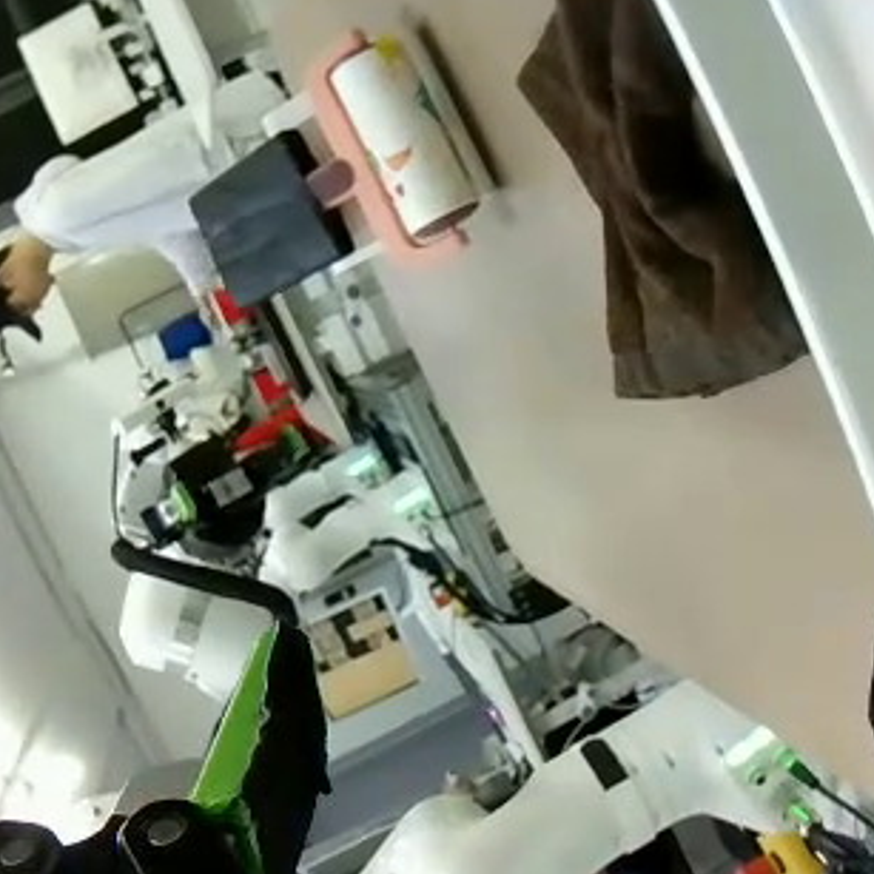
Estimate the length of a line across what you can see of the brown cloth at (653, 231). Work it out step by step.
True size ~ 15.6 cm
Endpoints: (556, 5), (722, 392)
Apparent size = sqrt((722 - 556)**2 + (392 - 5)**2) = 421 px
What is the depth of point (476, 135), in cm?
56.5
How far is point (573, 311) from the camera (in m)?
0.547
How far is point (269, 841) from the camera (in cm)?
10.1
